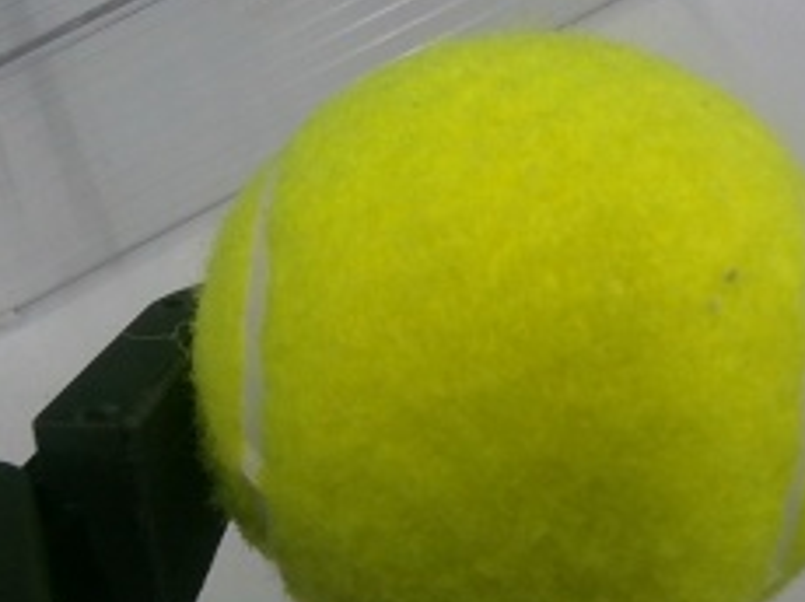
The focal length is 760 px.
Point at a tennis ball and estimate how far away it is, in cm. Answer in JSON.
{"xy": [533, 358], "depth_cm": 6.1}
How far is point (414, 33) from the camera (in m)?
0.25
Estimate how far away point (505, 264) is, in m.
0.06
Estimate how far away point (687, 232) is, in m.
0.06
